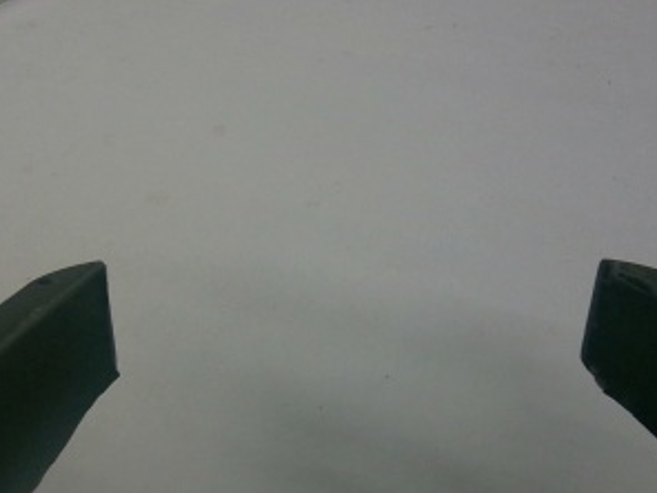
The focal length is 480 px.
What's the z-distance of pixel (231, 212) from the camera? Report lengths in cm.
The depth is 17.6 centimetres.
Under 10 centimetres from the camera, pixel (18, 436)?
Yes
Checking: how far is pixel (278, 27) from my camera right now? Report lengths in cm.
25.8 centimetres.
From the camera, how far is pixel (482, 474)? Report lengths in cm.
Pixel (482, 474) sits about 12.2 centimetres away.
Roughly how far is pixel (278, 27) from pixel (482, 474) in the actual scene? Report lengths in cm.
23.1 centimetres
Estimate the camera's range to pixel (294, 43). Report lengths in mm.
About 248 millimetres.
